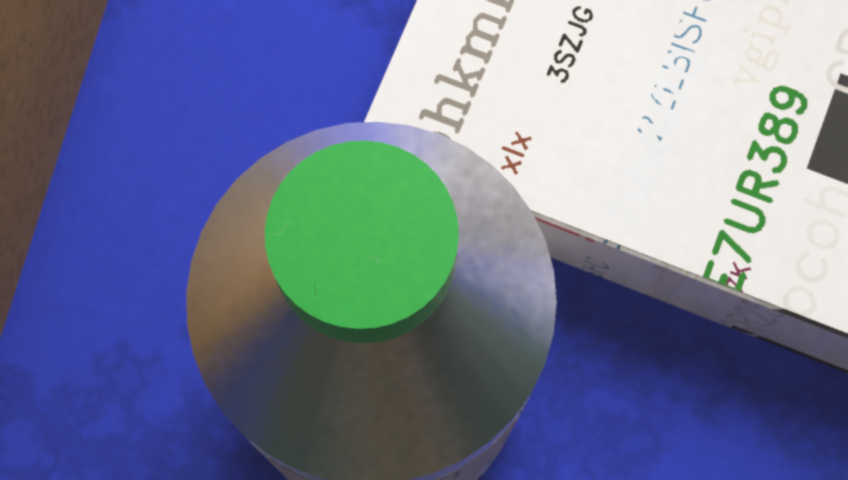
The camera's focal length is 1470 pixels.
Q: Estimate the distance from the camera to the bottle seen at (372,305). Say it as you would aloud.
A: twenty-two centimetres
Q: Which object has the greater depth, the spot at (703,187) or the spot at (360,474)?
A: the spot at (703,187)
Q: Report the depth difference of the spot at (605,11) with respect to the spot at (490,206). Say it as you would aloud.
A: eleven centimetres
